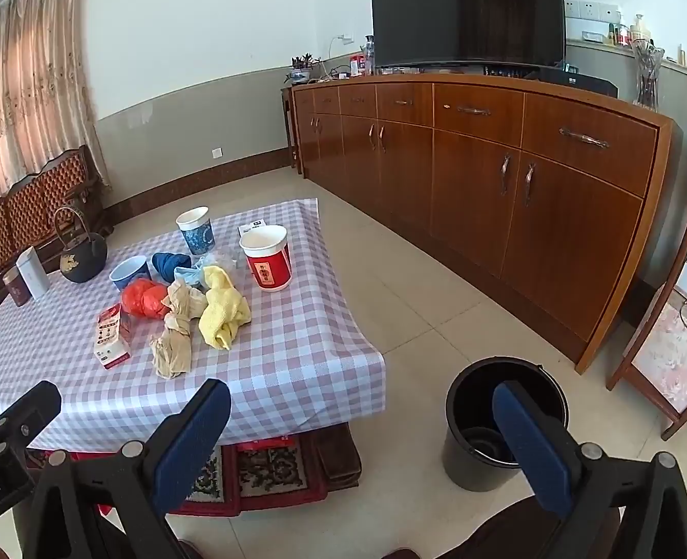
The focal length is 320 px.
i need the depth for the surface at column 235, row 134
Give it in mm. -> It's 2484mm away.
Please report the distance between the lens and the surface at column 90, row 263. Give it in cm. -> It's roughly 57cm from the lens.
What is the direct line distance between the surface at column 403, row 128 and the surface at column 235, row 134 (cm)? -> approx 192cm
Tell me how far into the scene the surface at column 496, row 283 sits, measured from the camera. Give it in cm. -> About 101cm.
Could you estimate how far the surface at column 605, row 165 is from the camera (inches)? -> Somewhere near 20in.
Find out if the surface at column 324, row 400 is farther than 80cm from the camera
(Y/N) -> N.
